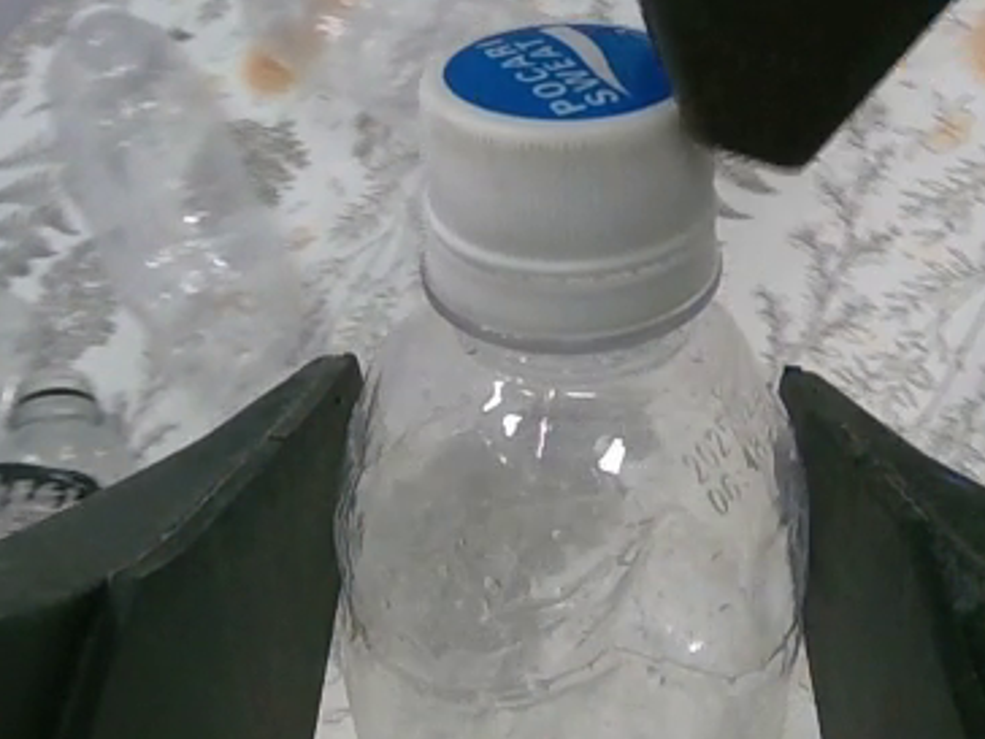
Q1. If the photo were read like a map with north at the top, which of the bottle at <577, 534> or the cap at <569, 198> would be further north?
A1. the cap

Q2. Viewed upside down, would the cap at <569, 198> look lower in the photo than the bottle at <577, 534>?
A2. yes

